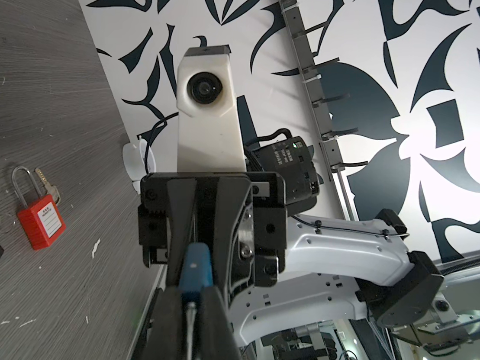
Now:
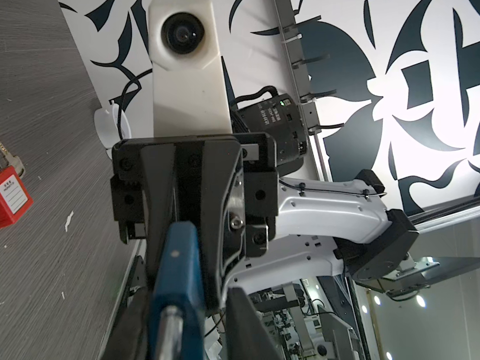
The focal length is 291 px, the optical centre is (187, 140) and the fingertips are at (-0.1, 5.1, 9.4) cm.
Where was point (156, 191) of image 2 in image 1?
[178, 218]
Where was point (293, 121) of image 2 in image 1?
[305, 162]
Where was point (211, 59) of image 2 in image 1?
[228, 109]
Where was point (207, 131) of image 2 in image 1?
[222, 169]
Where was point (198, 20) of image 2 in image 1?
[218, 78]
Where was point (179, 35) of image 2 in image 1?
[202, 89]
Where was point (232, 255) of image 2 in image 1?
[241, 279]
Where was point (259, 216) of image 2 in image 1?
[270, 248]
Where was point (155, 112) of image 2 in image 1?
[179, 151]
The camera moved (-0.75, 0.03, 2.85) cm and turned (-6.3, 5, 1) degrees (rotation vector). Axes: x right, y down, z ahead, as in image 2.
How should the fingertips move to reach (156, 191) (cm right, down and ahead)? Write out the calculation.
In image 1: (178, 218)
Lens distortion: small
Without the rotation = (178, 218) rotated by (6.3, -5, -1) degrees = (154, 185)
Shift in y = 185 - 191 = -6 px, too small to triangulate
Depth by eye ≈ 12.8 cm
Right of the camera = (x - centre x) · depth / focal length = (156 - 187) · 12.8 / 291 = -1.4 cm
Down from the camera = (y - centre y) · depth / focal length = (191 - 140) · 12.8 / 291 = 2.2 cm
Offset = (right, down, depth) - fingertips = (-1.4, 2.2, 12.8) - (-0.1, 5.1, 9.4) = (-1.3, -2.9, 3.4) cm
Would closing now pinch that exact spot? no
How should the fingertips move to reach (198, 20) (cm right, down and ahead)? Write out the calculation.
In image 1: (218, 78)
Lens distortion: small, but non-square pixels can throw off triangulation
Depth by eye ≈ 14.7 cm
Right of the camera ≈ 0.6 cm
Down from the camera ≈ -5.7 cm
Offset = (right, down, depth) - fingertips = (0.6, -5.7, 14.7) - (-0.1, 5.1, 9.4) = (0.7, -10.8, 5.3) cm
Would closing now pinch that exact spot? no
